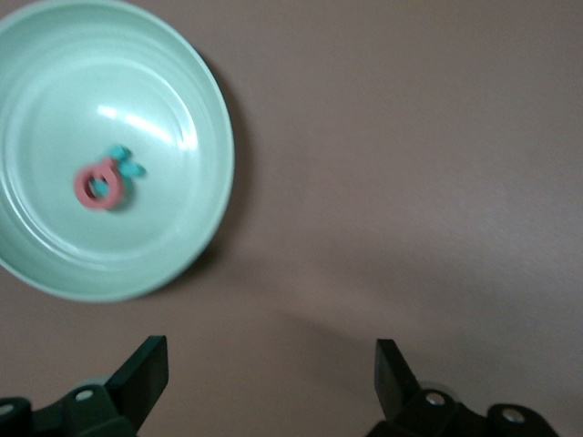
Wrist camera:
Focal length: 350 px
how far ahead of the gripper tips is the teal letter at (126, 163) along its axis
The teal letter at (126, 163) is 9.6 centimeters ahead.
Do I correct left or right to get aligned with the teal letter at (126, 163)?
Hmm, left.
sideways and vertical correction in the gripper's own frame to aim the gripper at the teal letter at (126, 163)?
The gripper should go 11.0 centimeters left and 9.6 centimeters up.
